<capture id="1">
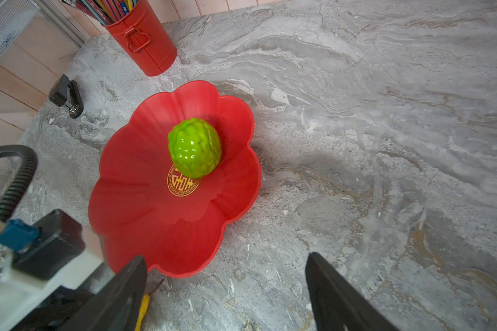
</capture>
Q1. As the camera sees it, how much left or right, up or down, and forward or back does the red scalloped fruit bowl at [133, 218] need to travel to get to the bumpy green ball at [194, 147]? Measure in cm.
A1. 9.3 centimeters to the right / 9.4 centimeters up / 4.5 centimeters back.

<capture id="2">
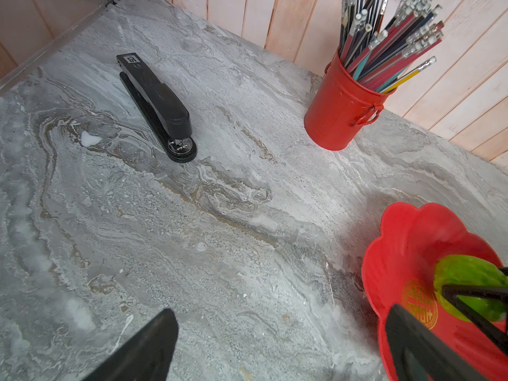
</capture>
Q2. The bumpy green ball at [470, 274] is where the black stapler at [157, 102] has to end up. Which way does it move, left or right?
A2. Right.

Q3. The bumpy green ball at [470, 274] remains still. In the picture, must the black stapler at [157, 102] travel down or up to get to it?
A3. Down.

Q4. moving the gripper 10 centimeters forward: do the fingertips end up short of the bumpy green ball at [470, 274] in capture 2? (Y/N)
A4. Y.

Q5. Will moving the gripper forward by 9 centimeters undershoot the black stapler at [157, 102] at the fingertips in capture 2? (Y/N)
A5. Y.

